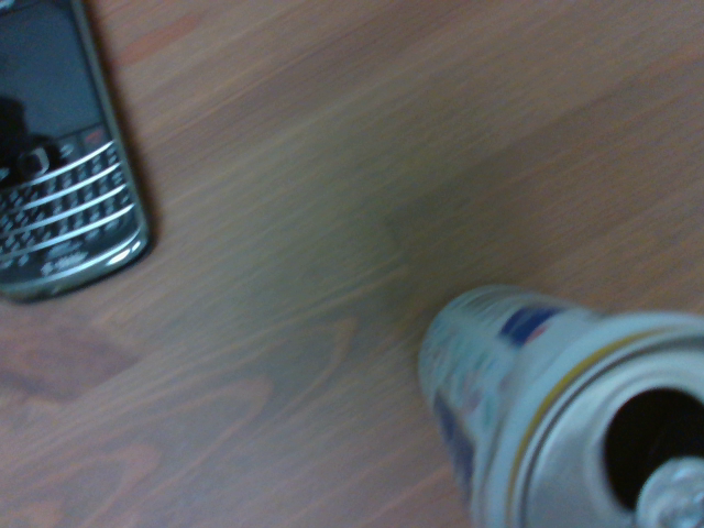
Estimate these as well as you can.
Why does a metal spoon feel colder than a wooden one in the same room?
Metal conducts heat away from your hand faster than wood does.
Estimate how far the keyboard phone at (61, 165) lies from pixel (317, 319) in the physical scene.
Roughly 4.1 inches
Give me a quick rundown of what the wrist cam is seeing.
A dark phone with a physical keyboard lies at the upper left, partly out of frame. An opened drink can stands at the lower right, also cut off by the edge. Both are on a brown wood-look surface, and the image is a bit blurry.
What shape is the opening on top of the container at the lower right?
Rounded, roughly oval
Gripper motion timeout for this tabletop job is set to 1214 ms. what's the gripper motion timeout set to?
1214 ms
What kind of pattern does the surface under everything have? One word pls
Woodgrain
